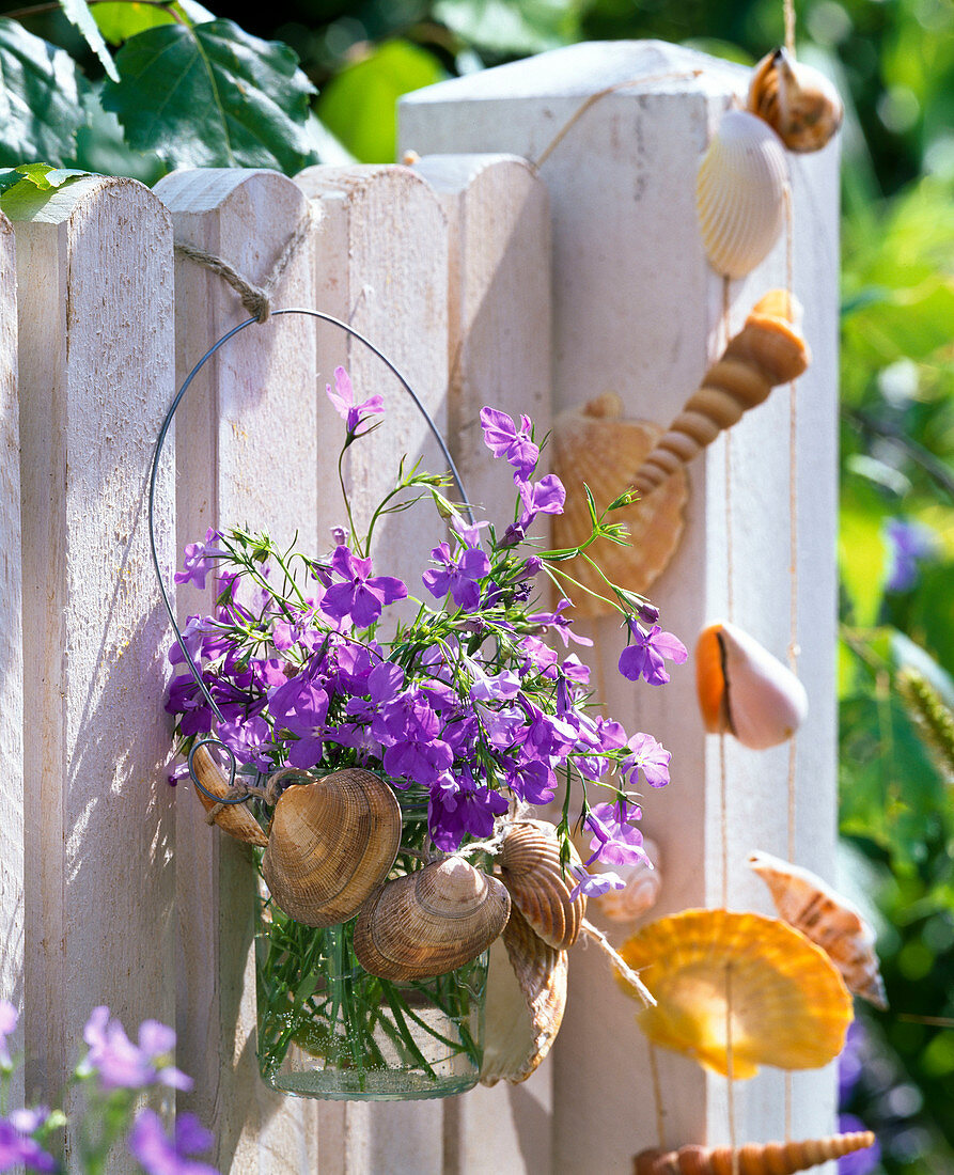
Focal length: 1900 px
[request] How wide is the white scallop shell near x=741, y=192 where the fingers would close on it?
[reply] around 3.0 centimeters
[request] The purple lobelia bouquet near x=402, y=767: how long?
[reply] around 18.7 centimeters
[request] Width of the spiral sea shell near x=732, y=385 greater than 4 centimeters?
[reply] no
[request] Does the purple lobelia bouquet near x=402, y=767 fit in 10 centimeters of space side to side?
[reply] no
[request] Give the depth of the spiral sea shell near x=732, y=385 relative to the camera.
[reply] around 64.3 centimeters
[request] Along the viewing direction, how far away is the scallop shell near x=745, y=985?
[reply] around 64.4 centimeters
